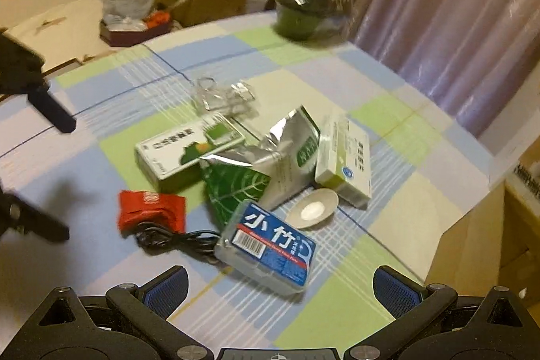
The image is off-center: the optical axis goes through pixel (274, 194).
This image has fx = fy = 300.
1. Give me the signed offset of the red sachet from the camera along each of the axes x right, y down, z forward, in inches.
(-4.9, 0.3, 9.8)
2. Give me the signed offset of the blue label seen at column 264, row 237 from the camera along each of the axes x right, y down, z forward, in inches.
(-0.4, 1.3, 9.6)
